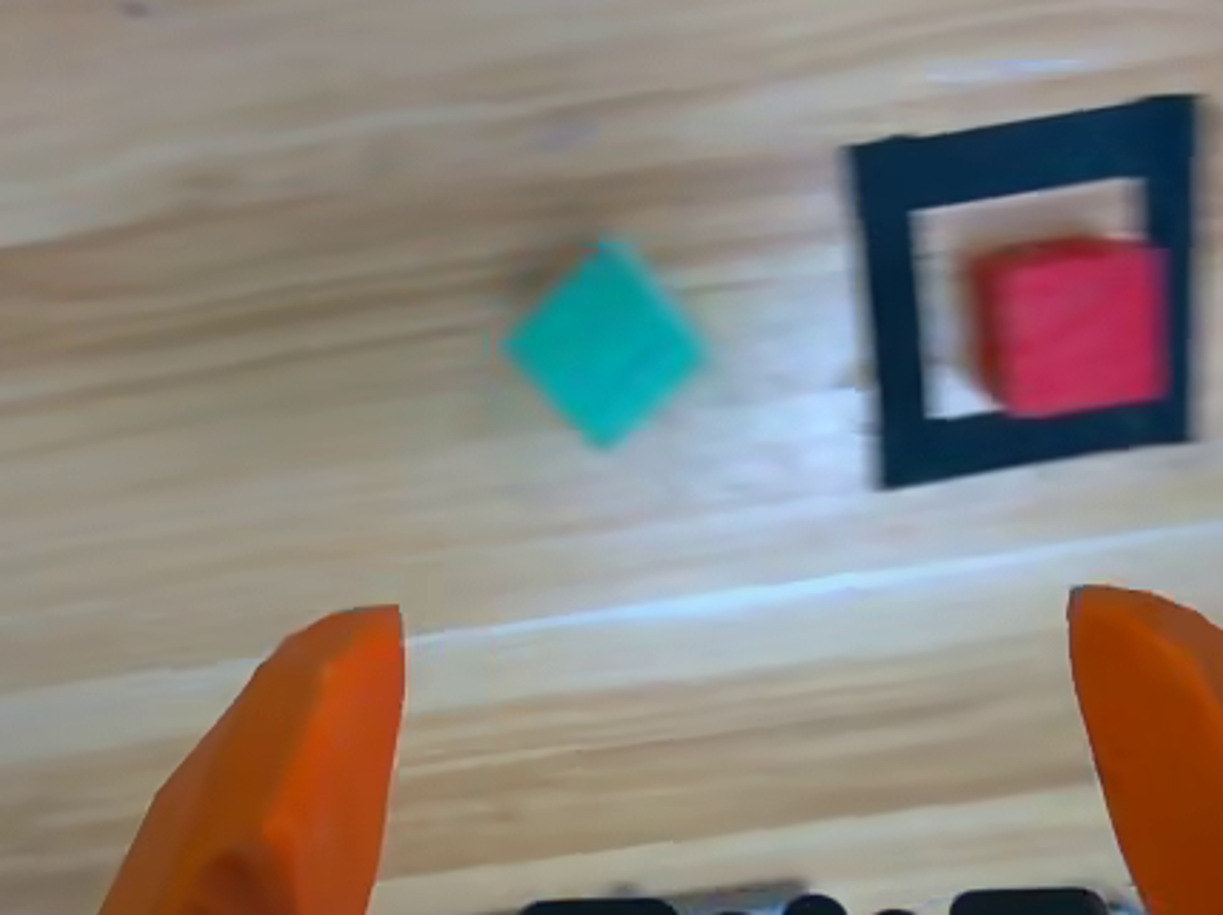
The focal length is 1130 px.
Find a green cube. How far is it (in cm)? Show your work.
Pixel: (605, 340)
Opposite edges: (553, 288), (663, 404)
Apparent size = √((663 - 553)² + (404 - 288)²) = 160 px
Actual size ≈ 4.2 cm
Depth = focal length × actual size / apparent size = 1130 × 4.2 / 160 = 29.7 cm
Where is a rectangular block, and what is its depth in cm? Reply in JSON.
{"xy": [1079, 329], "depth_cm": 29.6}
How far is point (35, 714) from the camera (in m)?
0.379
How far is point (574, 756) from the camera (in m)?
0.386
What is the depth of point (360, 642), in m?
0.123
